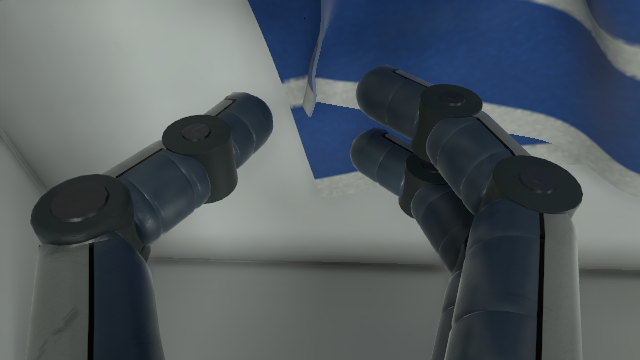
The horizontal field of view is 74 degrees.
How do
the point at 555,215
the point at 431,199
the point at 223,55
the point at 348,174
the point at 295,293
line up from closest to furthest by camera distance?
the point at 555,215 < the point at 431,199 < the point at 223,55 < the point at 348,174 < the point at 295,293

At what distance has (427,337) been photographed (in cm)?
19.9

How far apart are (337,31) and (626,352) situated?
7.12 inches

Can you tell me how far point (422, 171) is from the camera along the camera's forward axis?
4.16 inches

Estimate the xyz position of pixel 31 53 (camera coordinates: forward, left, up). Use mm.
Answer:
(168, 113, 50)

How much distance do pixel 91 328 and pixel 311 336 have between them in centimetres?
15.7

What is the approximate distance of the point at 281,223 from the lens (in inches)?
8.61

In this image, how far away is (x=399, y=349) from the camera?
196mm

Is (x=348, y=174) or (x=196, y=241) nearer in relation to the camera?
(x=348, y=174)

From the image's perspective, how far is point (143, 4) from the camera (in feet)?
0.490

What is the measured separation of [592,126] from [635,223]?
7.4 centimetres

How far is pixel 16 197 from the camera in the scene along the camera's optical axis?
20.7 cm

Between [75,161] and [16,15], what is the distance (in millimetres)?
71

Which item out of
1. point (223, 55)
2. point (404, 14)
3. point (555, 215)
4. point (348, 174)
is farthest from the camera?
point (348, 174)

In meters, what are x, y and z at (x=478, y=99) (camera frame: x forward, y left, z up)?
(0.094, -0.035, 0.018)

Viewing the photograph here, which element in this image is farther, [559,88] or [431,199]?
[559,88]

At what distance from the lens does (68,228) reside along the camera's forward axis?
75mm

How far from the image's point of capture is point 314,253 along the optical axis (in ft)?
0.762

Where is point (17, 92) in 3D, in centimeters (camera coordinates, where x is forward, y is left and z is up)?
(18.2, 12.9, 3.7)

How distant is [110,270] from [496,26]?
13.1 centimetres

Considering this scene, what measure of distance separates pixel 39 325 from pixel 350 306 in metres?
0.168

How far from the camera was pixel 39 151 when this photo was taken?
20.4 centimetres

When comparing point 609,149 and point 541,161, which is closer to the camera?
point 541,161
